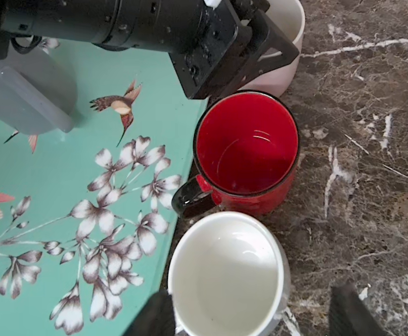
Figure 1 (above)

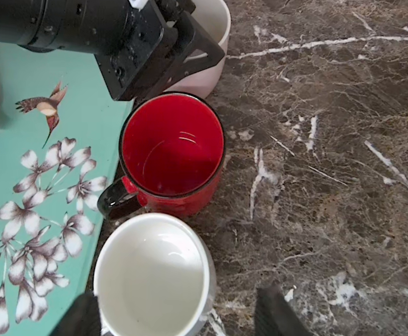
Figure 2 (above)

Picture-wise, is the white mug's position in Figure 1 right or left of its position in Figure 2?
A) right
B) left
A
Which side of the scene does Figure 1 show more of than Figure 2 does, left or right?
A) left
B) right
A
